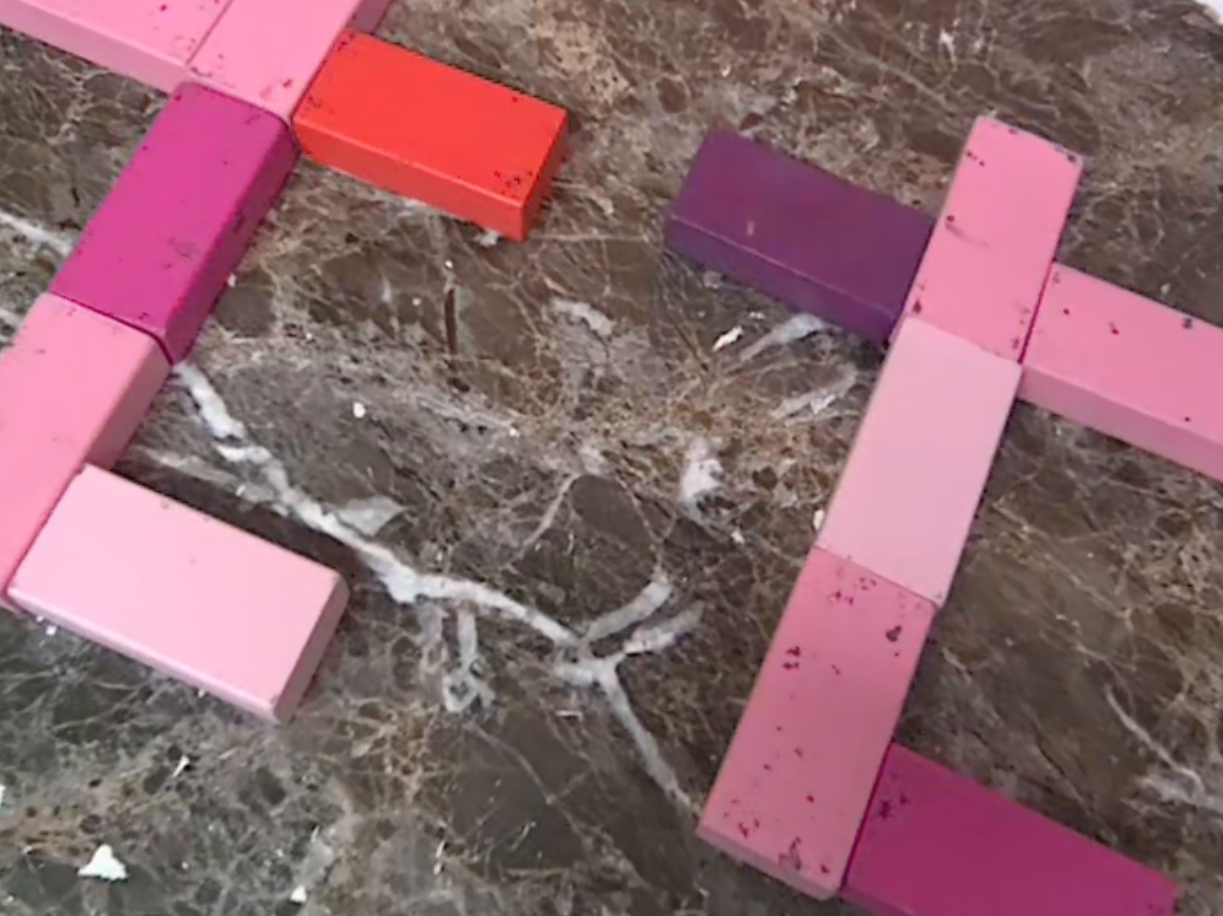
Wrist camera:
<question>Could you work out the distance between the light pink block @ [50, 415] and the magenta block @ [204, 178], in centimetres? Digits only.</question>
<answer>6.3</answer>
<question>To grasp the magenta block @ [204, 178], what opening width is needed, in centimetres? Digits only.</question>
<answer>3.3</answer>
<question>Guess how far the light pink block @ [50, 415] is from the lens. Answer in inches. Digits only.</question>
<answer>10.0</answer>
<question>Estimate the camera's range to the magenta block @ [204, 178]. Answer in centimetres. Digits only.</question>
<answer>27.9</answer>
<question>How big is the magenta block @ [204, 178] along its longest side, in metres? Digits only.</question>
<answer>0.058</answer>
